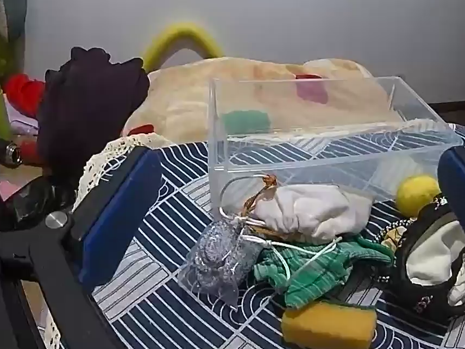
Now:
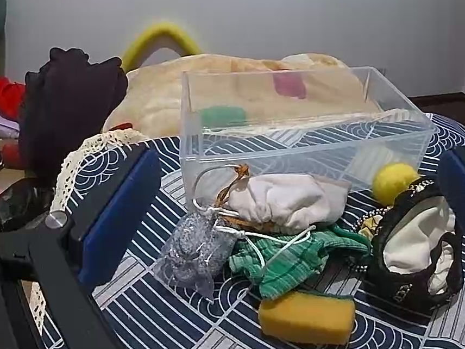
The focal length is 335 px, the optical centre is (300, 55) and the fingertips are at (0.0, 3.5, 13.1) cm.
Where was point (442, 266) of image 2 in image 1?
[462, 278]
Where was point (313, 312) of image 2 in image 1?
[336, 321]
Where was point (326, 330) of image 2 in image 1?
[347, 339]
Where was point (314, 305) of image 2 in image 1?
[336, 315]
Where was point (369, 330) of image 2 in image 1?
[388, 339]
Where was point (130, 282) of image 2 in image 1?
[152, 288]
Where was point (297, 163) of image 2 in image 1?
[323, 173]
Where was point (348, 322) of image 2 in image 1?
[369, 332]
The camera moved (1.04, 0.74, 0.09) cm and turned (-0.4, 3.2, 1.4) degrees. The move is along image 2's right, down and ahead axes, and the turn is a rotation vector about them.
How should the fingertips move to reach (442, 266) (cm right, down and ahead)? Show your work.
Same point in image 1: (462, 278)
Lens distortion: too large to triangulate
Estimated depth ≈ 21.3 cm
Right of the camera ≈ 11.5 cm
Down from the camera ≈ 17.1 cm
From the fingertips = (right, down, depth) − fingertips = (11.5, 17.1, 21.3) − (0.0, 3.5, 13.1) = (11.5, 13.6, 8.2) cm
Is that point where the fingertips would close? no
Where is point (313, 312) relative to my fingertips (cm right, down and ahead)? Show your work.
Same point in image 1: (336, 321)
Lens distortion: too large to triangulate
Estimated depth ≈ 17.2 cm
Right of the camera ≈ 0.9 cm
Down from the camera ≈ 16.9 cm
From the fingertips = (right, down, depth) − fingertips = (0.9, 16.9, 17.2) − (0.0, 3.5, 13.1) = (0.9, 13.4, 4.1) cm
Is that point where the fingertips would close? no
